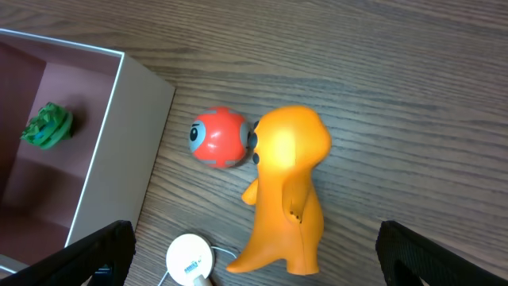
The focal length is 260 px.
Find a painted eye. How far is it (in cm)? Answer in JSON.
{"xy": [198, 129], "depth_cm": 22.8}
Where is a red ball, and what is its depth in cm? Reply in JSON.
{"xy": [219, 129], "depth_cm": 22.5}
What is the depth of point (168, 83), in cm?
28.2
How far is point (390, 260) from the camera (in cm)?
8.5
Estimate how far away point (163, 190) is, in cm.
28.6
